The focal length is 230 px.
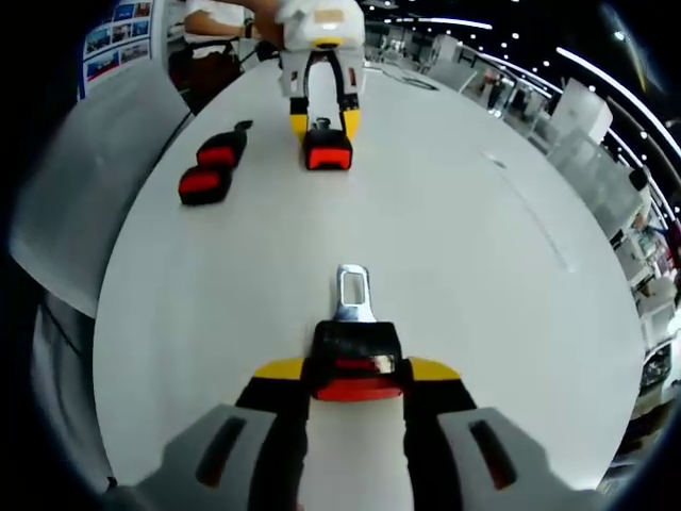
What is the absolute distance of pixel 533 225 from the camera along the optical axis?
26.2cm

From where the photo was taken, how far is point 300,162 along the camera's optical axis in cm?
24.2

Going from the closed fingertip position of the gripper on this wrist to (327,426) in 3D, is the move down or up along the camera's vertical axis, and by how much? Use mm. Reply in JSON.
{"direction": "down", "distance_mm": 38}

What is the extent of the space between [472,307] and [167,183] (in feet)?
1.18

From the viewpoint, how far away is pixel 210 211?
0.604 ft

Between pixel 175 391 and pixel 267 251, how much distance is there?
13.0 cm

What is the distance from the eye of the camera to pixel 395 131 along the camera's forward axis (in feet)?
1.10

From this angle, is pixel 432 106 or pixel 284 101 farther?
pixel 432 106

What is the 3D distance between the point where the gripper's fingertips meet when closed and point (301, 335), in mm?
39

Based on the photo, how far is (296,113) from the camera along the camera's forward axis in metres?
0.21

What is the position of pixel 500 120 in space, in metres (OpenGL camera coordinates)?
(0.752, 0.691, -0.758)

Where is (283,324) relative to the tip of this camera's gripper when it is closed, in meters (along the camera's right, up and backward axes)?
(-0.047, 0.020, -0.015)

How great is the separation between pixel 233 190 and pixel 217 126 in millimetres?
213

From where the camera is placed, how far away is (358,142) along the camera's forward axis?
0.29 m

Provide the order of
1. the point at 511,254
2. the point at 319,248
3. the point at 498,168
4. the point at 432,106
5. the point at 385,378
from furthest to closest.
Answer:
the point at 432,106 > the point at 498,168 > the point at 511,254 > the point at 319,248 > the point at 385,378

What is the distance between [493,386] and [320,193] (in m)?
0.23

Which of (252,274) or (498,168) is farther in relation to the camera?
(498,168)

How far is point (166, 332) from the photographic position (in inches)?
4.66

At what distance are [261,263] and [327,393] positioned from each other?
0.11 m

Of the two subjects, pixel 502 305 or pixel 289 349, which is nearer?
pixel 289 349

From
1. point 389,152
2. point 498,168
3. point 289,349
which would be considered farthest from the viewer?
point 498,168

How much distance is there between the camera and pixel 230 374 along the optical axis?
116mm

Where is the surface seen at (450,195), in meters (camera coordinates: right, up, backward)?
(0.126, 0.081, -0.249)

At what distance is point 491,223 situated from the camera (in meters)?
0.24

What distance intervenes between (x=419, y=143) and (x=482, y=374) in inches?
13.39

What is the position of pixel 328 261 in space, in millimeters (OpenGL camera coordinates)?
(-15, 0, -173)

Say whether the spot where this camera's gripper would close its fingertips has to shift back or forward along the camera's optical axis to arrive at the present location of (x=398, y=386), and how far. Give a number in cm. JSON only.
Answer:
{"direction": "back", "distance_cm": 2.3}
